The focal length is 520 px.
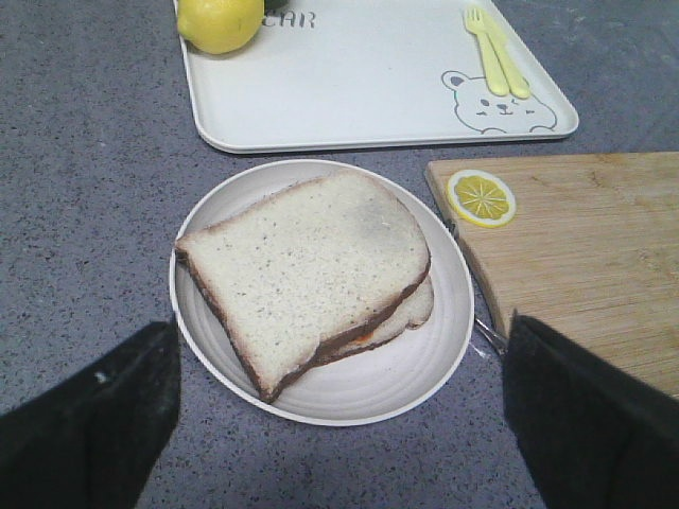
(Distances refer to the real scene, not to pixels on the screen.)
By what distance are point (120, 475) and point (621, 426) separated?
75 millimetres

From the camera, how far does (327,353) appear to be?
0.307 m

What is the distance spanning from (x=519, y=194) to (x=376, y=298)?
20.3cm

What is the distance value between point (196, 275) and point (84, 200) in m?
0.120

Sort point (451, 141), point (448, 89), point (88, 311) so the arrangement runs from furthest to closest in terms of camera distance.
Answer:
point (448, 89), point (451, 141), point (88, 311)

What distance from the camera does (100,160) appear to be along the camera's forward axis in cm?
38.6

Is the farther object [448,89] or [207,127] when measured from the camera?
[448,89]

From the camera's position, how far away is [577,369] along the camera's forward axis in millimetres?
83

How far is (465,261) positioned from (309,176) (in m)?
0.132

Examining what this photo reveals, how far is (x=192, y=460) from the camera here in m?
0.279

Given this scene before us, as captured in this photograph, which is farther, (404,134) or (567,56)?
(567,56)

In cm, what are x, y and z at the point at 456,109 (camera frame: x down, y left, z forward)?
(-12.0, -11.5, 51.6)

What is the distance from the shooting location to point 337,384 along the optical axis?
1.048 feet

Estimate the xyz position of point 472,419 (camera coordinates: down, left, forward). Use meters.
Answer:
(0.118, -0.083, 0.328)

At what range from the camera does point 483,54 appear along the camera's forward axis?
1.879ft

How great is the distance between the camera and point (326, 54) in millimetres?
526

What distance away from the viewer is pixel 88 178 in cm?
37.4

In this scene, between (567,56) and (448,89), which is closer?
(448,89)

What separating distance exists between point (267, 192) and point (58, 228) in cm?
14.1

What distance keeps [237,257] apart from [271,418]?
0.314 ft

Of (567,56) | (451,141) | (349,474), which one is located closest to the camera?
(349,474)

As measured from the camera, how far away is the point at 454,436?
31.9 centimetres

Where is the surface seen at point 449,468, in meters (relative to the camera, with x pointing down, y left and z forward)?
(0.138, -0.064, 0.306)
